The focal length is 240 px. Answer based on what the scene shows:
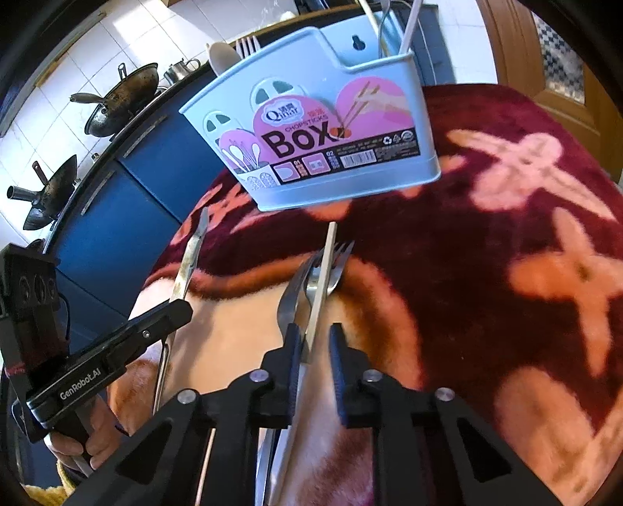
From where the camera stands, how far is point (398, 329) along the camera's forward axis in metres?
0.111

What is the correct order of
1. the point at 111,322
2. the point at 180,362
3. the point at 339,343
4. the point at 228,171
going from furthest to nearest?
1. the point at 111,322
2. the point at 228,171
3. the point at 180,362
4. the point at 339,343

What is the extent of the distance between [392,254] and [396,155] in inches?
3.09

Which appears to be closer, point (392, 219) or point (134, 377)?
point (392, 219)

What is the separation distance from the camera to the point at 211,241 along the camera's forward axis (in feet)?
0.820

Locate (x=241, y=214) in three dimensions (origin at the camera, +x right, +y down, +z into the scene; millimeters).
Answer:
(-83, -65, 265)

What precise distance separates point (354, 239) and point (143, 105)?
2.892ft

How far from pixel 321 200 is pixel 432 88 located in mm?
305

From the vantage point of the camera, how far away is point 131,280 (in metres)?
0.578

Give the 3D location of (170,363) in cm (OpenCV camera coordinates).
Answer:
(-12.2, 8.1, 16.9)

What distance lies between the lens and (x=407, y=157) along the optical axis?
0.502 feet

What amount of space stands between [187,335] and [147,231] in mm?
540

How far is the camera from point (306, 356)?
0.118 metres

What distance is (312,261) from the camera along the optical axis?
157 millimetres

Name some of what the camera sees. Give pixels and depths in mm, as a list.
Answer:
- chopstick (321, 290): 130 mm

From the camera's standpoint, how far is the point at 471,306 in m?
0.098

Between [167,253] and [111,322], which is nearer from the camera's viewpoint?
[167,253]

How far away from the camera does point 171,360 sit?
170mm
